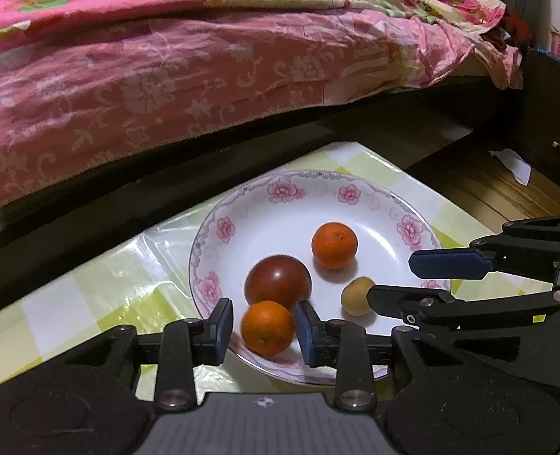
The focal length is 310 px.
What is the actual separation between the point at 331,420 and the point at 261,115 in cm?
26.6

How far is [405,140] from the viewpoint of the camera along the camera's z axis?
47.4 cm

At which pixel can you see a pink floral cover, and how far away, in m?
(138, 83), 0.196 m

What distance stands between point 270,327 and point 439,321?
0.271 feet

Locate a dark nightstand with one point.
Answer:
(559,125)

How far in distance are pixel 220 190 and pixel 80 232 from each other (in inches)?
5.26

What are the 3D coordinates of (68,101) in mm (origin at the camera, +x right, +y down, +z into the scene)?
(-150, -92, 169)

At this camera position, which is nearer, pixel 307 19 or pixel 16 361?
pixel 16 361

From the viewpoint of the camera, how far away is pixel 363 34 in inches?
12.34

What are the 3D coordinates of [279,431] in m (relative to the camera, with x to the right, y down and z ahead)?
(0.000, 0.040, 0.050)

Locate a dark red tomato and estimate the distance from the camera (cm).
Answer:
(277,280), 17.8 cm

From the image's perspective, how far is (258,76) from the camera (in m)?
0.258

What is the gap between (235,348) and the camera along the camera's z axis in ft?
0.513

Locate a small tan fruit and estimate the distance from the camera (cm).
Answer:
(356,295), 18.9 cm

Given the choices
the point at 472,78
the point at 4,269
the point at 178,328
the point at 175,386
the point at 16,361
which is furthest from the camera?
the point at 472,78

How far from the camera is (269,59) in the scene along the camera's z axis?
0.839 ft

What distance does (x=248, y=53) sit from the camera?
241 millimetres

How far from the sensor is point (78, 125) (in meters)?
0.180

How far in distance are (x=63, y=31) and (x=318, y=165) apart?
0.904ft

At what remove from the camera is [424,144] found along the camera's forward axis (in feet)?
1.763

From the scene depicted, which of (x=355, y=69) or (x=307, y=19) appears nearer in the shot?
(x=307, y=19)
